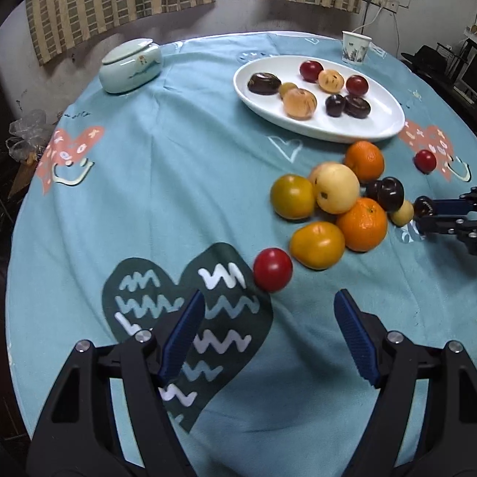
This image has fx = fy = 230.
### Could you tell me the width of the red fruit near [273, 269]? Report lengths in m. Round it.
The red fruit near [273, 269]: about 0.03 m.

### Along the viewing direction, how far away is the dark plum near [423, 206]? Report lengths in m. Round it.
The depth is 0.19 m.

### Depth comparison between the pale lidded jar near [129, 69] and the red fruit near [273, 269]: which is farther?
It's the pale lidded jar.

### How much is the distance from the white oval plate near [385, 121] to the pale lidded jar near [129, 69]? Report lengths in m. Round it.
Somewhere around 0.44 m.

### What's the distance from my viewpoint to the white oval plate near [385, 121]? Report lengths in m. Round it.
The camera is 0.27 m from the white oval plate near [385, 121].

